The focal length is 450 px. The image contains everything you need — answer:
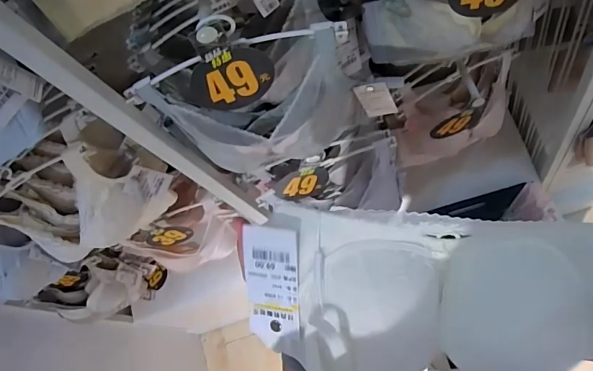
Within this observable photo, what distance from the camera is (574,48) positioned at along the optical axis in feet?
2.25

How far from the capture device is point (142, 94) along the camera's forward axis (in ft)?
1.69

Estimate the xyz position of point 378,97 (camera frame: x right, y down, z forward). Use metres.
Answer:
(0.109, -0.126, 0.611)

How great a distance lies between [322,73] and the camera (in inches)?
20.75

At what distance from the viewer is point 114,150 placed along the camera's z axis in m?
0.64

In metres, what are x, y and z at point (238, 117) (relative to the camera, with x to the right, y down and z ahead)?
(-0.079, -0.093, 0.592)

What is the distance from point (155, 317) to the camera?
4.313 ft

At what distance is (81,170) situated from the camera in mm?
560

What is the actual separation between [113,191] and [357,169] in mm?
456

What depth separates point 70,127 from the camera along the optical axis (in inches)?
22.02

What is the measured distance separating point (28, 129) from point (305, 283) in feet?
1.12

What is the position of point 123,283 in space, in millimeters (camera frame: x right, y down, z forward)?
(-419, 209, 984)

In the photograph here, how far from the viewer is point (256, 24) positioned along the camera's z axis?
2.099 ft

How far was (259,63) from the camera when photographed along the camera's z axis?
19.64 inches
